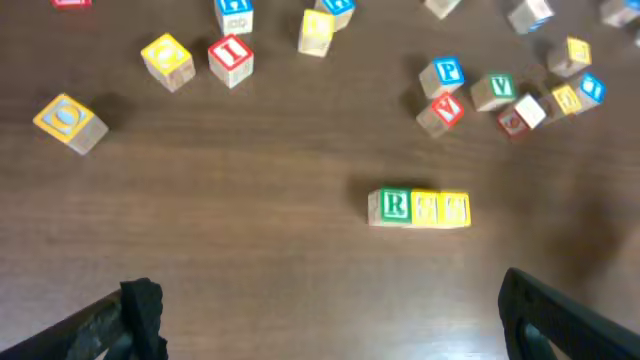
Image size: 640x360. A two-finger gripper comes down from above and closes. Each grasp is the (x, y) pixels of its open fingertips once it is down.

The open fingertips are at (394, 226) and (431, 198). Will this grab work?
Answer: No

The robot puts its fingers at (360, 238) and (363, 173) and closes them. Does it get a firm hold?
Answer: No

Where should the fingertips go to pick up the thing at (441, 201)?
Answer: [[411, 187], [415, 239]]

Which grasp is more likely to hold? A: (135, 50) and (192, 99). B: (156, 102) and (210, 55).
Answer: A

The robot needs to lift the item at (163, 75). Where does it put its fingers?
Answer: [[152, 93], [190, 46]]

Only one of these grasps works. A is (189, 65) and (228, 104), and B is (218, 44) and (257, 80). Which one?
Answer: B

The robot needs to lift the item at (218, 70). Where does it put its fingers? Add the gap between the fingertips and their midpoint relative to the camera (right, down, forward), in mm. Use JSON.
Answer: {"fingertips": [[201, 58], [262, 67]], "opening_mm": 58, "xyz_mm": [-85, -115, 314]}

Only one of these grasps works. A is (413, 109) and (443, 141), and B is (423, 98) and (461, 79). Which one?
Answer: A

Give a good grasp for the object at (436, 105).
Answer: [[414, 98], [454, 141]]

